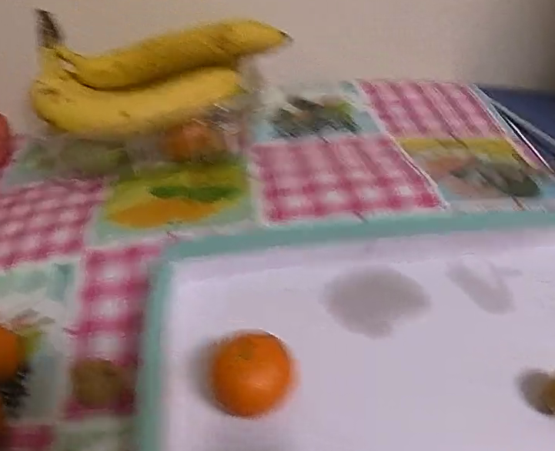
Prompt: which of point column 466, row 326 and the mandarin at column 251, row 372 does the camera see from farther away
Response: point column 466, row 326

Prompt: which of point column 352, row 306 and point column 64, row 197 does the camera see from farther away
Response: point column 64, row 197

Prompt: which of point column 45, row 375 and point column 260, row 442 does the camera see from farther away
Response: point column 45, row 375

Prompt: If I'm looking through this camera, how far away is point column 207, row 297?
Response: 26.5 centimetres

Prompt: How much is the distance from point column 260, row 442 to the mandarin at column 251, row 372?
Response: 3.6 centimetres

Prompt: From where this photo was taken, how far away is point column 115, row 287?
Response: 28.1 centimetres

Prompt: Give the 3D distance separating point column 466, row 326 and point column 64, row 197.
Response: 32.0 centimetres

